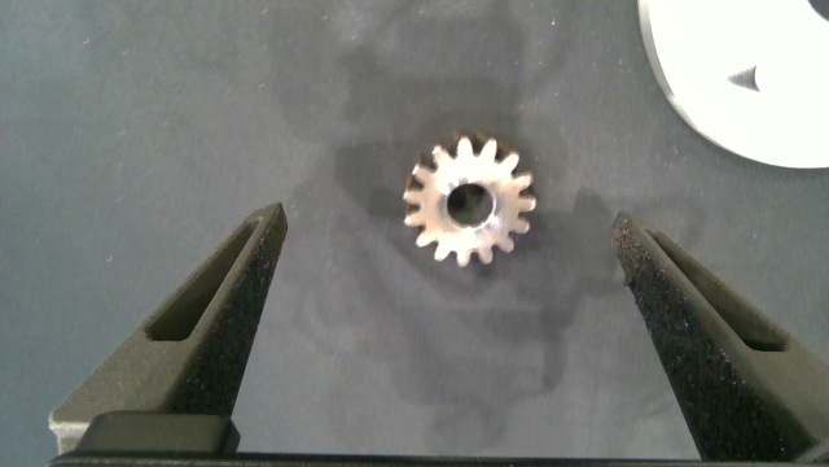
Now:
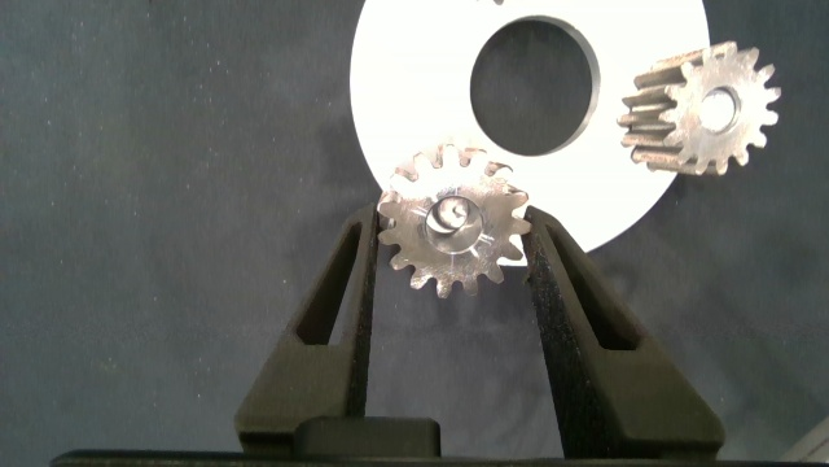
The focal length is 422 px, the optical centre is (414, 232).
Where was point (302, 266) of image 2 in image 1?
[520, 135]
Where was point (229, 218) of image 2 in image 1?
[455, 64]
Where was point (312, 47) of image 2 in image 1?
out of view
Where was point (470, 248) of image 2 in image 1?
moved
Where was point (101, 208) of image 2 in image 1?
[315, 30]
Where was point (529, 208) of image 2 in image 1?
on the gripper
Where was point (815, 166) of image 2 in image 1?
out of view
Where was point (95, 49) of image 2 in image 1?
out of view
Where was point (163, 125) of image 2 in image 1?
out of view
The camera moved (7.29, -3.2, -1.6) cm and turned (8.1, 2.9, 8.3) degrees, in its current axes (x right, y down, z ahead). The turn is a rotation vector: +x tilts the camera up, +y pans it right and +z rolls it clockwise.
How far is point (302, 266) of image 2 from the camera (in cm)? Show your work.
Match in image 1: (520, 135)
Lens distortion: small
With the camera's turn undone = (520, 135) rotated by (-8.1, -2.9, -8.3) degrees = (485, 185)
Disparity in x = 485 − 302 = 183 px
Pixels from centre = 485 − 414 = 71 px
Depth = (focal length × move right − pixels from centre × move ahead) ÷ disparity = (422 × 7.29 − 71 × (-1.6)) ÷ 183 = (3076.38 − (-113.6)) ÷ 183 = 3189.98 ÷ 183 = 17.4 cm
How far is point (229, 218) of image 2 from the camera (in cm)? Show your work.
Match in image 1: (455, 64)
Lens distortion: small
With the camera's turn undone = (455, 64) rotated by (-8.1, -2.9, -8.3) degrees = (413, 128)
Disparity in x = 413 − 229 = 184 px
Pixels from centre = 413 − 414 = -1 px
Depth = (focal length × move right − pixels from centre × move ahead) ÷ disparity = (422 × 7.29 − (-1) × (-1.6)) ÷ 184 = (3076.38 − 1.6) ÷ 184 = 3074.78 ÷ 184 = 16.7 cm
